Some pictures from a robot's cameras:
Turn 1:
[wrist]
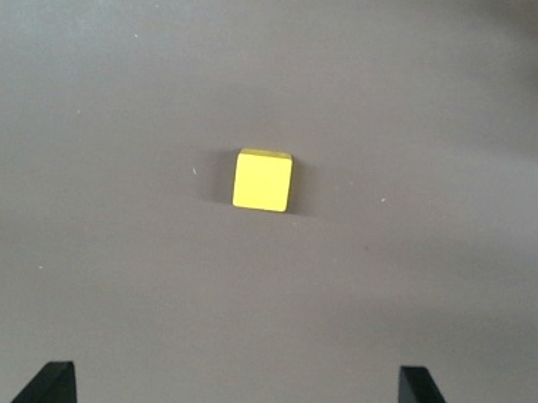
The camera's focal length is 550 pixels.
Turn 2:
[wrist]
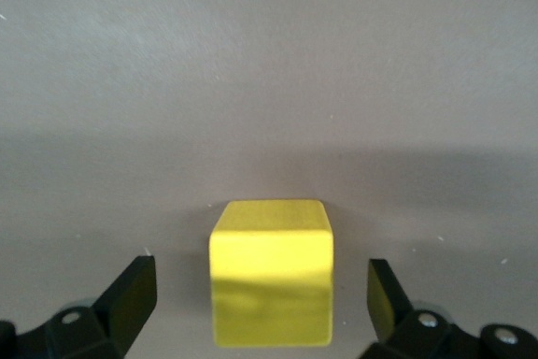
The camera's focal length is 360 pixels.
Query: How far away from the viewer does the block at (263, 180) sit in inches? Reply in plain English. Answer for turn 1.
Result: The camera sees the block at (263, 180) at a depth of 19.9 inches.
